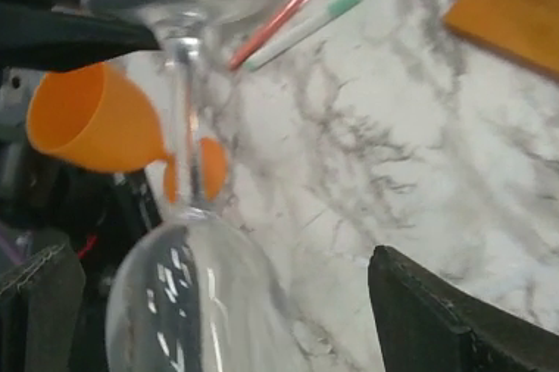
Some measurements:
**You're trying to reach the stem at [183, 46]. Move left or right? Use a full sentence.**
The stem at [183, 46] lies to the gripper's left.

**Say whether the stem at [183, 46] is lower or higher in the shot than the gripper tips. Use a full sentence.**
The stem at [183, 46] is higher in the shot.

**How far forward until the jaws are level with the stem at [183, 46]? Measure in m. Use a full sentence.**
The axial distance from the jaws to the stem at [183, 46] is 0.103 m.

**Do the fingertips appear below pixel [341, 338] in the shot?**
No.

